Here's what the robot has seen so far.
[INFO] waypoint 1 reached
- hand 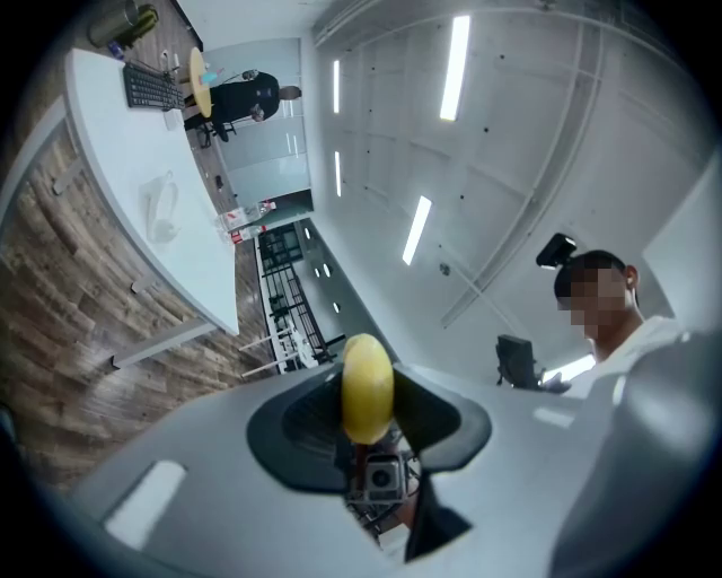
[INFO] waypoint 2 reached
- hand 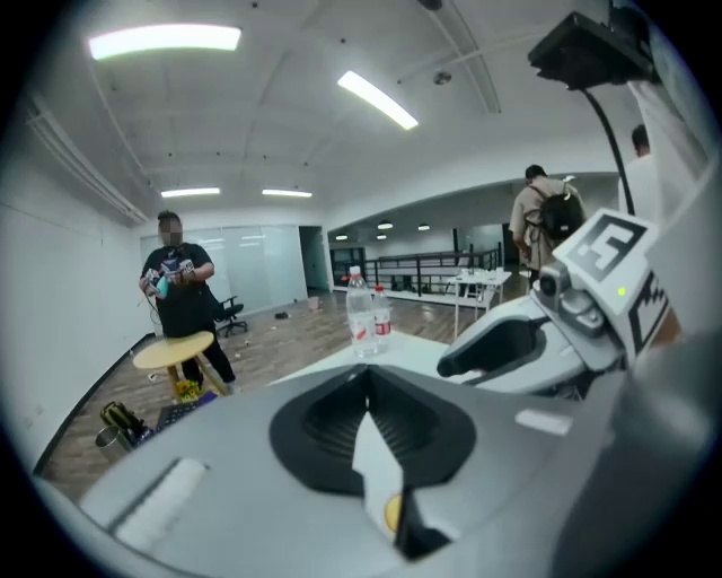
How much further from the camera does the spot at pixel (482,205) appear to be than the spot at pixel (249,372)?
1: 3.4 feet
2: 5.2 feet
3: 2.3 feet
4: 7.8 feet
4
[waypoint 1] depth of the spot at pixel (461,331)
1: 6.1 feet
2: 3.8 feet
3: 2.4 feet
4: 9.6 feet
4
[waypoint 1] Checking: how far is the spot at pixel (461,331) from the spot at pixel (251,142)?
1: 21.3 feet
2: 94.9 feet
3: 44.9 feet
1
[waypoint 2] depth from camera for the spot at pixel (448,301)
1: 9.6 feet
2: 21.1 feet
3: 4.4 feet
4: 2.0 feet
1
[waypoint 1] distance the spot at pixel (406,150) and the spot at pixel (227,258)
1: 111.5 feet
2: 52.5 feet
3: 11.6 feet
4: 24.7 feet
3
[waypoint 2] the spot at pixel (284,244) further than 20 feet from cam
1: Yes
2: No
2
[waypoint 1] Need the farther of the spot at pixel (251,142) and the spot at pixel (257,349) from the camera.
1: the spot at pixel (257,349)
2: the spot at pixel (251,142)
2
